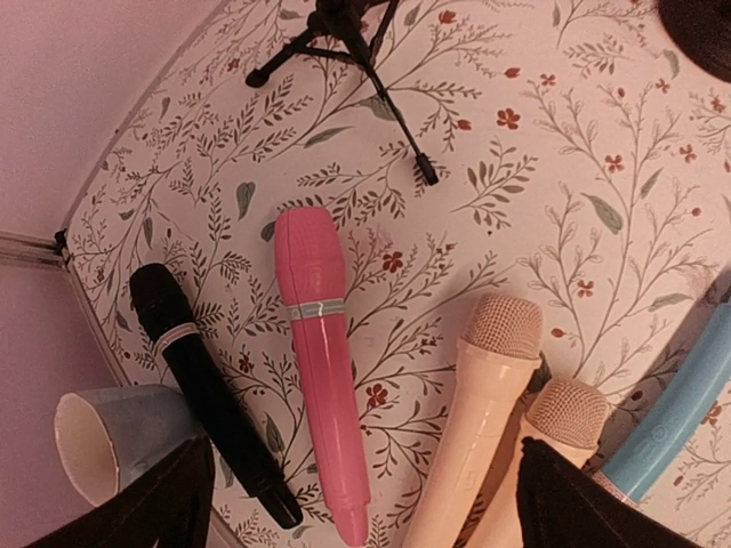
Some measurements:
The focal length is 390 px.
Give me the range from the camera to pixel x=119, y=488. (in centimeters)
18.3 cm
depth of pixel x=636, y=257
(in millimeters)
207 mm
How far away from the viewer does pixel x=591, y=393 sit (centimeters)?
17.8 cm
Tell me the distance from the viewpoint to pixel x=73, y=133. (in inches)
14.0 in
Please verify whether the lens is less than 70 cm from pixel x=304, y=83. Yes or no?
yes
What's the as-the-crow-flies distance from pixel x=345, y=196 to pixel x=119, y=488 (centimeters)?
25.1 cm
